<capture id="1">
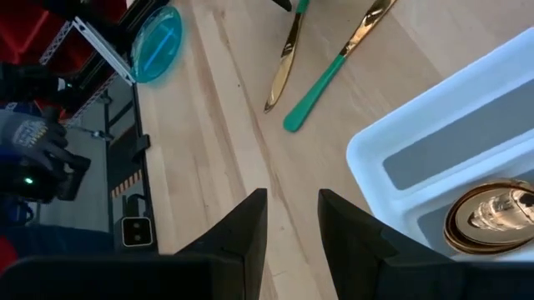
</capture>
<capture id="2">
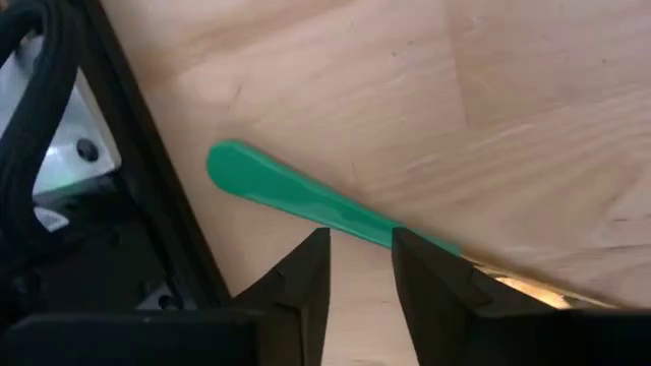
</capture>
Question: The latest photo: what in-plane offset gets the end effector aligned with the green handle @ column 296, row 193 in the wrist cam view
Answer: Move 2.3 cm left and 0.8 cm up.

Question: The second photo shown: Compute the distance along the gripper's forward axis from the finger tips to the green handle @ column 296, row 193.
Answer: I'd say 2.5 cm.

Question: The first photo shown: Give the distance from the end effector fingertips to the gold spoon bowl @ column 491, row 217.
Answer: I estimate 15.3 cm.

